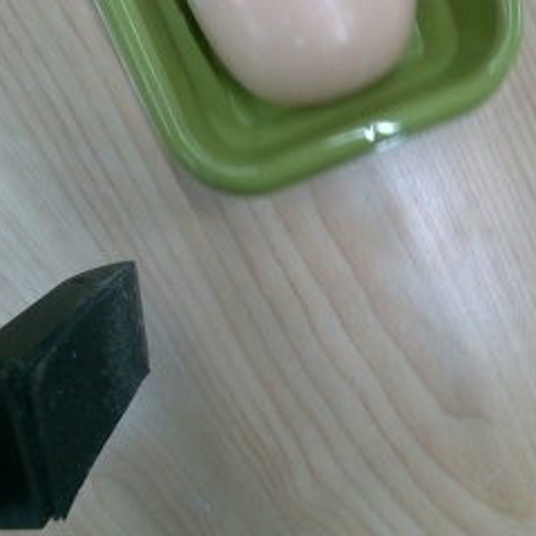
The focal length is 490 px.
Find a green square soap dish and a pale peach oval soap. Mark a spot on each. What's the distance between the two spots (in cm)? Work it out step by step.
Green square soap dish: at (307, 123), depth ≈ 12.1 cm
Pale peach oval soap: at (302, 39), depth ≈ 11.0 cm
Gap in the image plane ≈ 1.6 cm
Depth gap = 12.1 − 11.0 = 1.1 cm
Straight-line distance = √(gap in the image plane² + depth gap²) = √(1.6² + 1.1²) = 1.9 cm
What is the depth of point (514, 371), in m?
0.18
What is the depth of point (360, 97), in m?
0.12
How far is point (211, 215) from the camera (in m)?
0.15
